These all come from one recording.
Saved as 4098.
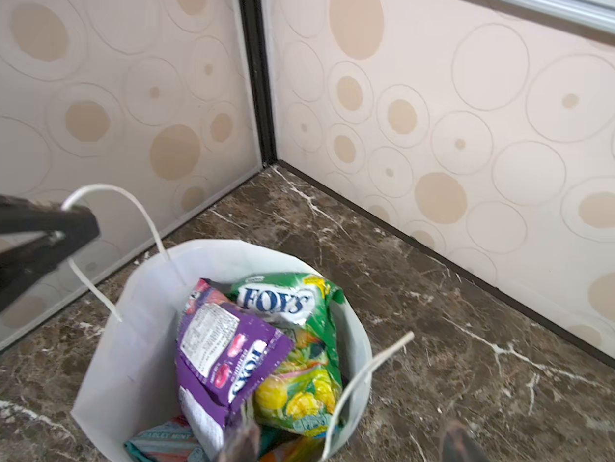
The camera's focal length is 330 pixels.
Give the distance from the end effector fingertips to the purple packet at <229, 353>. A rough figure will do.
19 cm from the fingertips.
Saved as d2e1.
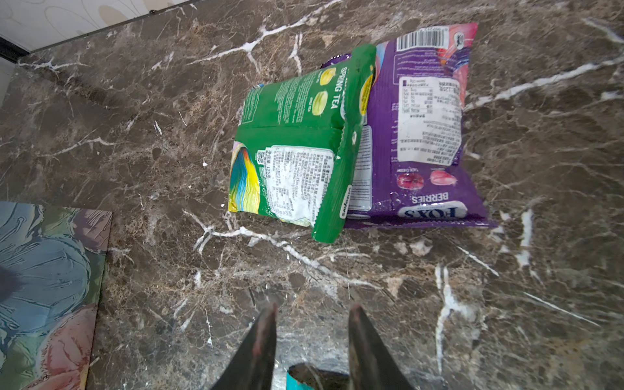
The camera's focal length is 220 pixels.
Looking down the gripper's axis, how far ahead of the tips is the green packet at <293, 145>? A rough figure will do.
10 cm from the fingertips.
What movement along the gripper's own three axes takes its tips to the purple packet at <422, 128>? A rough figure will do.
It needs 8 cm to the right, 6 cm up and 9 cm forward.
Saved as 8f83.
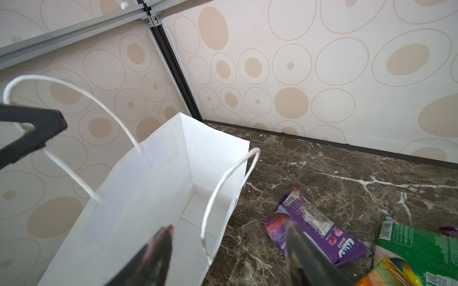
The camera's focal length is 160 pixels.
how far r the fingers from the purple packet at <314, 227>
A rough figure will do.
30 cm away.
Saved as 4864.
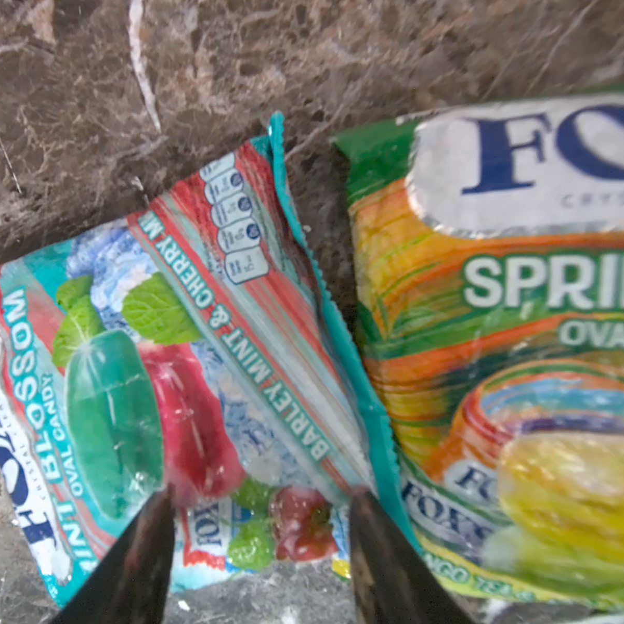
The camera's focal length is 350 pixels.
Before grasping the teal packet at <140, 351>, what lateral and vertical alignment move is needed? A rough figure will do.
Move the gripper 3 cm to the left and 3 cm up.
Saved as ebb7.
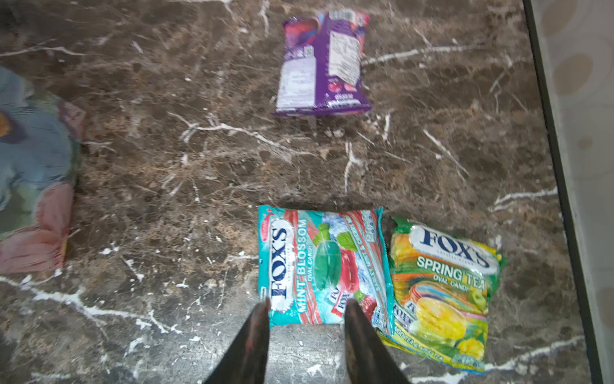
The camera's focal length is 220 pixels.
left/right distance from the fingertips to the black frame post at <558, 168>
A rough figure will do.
Looks like 36 cm to the right.
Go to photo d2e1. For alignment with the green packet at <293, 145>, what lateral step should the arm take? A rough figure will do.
Roughly 1 cm to the left.
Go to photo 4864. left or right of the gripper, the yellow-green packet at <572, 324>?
Right, that's it.
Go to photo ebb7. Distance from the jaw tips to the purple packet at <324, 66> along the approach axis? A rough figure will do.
That'd be 26 cm.
